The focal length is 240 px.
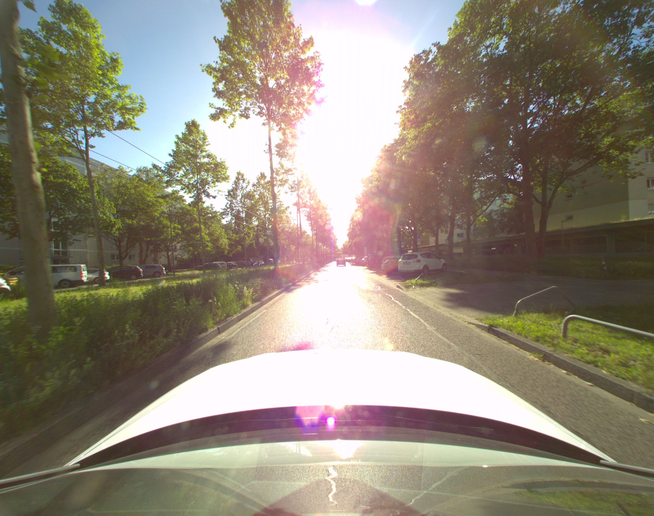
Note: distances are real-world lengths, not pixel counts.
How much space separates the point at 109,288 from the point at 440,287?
59.3 feet

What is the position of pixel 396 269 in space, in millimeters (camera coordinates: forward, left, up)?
(18891, -4998, -986)

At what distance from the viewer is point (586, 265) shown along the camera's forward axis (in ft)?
37.9

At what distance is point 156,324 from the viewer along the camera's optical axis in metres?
3.96

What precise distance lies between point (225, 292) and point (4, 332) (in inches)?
149

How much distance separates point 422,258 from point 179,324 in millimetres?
14456

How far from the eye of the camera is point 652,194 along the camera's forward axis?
84.0 feet

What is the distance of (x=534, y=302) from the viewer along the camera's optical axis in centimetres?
663

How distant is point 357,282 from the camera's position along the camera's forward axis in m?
14.7

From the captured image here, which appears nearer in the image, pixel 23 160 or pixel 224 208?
pixel 23 160

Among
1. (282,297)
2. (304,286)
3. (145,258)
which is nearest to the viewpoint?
(282,297)

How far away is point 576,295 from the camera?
7.11m

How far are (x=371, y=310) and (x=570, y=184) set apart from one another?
39878 mm

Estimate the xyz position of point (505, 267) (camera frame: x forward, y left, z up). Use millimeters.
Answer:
(15620, -11081, -714)

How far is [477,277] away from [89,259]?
190 feet

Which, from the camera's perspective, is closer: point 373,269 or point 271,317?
point 271,317

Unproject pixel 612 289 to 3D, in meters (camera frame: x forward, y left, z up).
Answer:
(7.56, -8.69, -1.02)

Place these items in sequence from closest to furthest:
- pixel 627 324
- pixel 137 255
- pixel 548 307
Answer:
pixel 627 324 < pixel 548 307 < pixel 137 255

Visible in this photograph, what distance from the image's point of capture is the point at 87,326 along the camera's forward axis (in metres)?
3.44

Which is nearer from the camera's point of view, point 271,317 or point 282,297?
point 271,317

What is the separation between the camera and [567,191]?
31.9 m

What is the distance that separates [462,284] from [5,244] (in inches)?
2055

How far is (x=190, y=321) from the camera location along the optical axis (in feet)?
15.7
